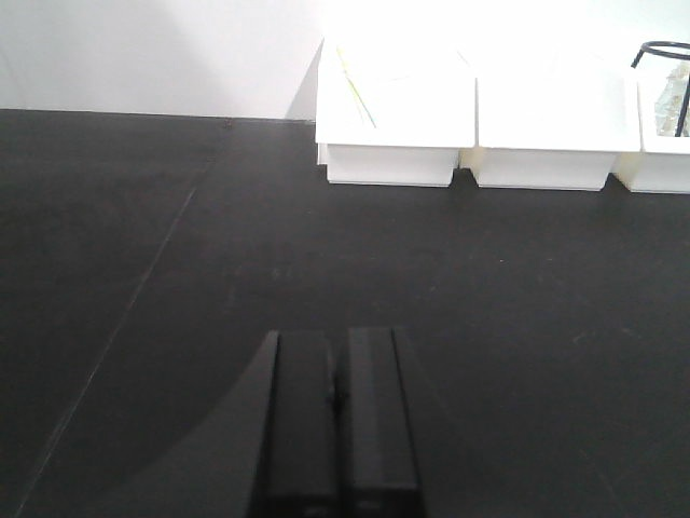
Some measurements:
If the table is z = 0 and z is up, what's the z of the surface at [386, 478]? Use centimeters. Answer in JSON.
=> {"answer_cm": 17.7}
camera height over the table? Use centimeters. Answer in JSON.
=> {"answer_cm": 24.1}
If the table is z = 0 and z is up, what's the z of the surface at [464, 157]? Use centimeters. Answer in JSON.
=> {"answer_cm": 1.8}
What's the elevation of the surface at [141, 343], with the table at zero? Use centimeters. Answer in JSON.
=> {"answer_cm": 0.0}
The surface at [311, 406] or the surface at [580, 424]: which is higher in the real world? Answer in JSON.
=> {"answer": "surface at [311, 406]"}
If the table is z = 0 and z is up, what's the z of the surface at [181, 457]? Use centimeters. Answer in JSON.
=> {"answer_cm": 17.8}
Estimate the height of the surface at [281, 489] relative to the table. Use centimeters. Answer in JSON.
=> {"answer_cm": 17.5}
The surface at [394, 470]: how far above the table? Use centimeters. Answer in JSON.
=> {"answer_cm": 17.7}
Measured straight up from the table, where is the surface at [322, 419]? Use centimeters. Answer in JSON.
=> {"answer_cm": 17.2}
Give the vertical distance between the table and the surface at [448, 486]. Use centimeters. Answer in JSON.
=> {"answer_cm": 18.0}
